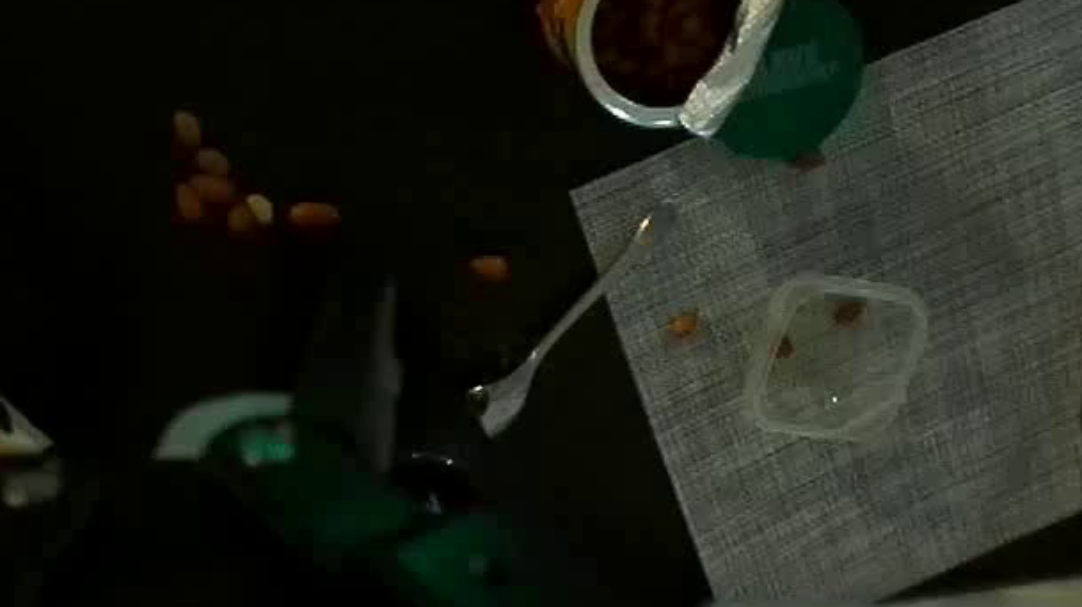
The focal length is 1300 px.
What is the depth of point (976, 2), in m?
0.649
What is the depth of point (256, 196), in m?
0.599
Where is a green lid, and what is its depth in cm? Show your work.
Location: (803, 91)
Edge pixels: (765, 157), (841, 6)
Apparent size = √((841 - 765)² + (157 - 6)²) = 169 px
Physical size ≈ 8.0 cm
Distance from the camera = focal length · physical size / apparent size = 1300 · 8.0 / 169 = 61.5 cm
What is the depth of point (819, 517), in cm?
74.6
